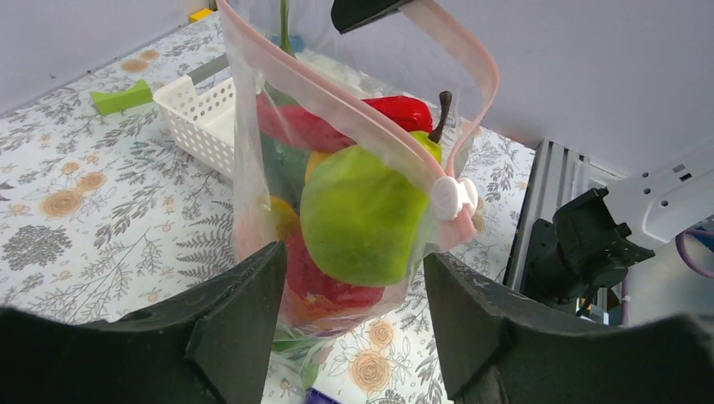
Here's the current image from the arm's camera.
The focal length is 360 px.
depth order pixel (395, 376) vs pixel (564, 324) - farther = Pixel (395, 376)
direct distance pixel (515, 42)–pixel (641, 52) = 17.8 centimetres
pixel (641, 52) distance from viewpoint = 53.6 centimetres
pixel (458, 383) depth (from camera) = 9.6 centimetres
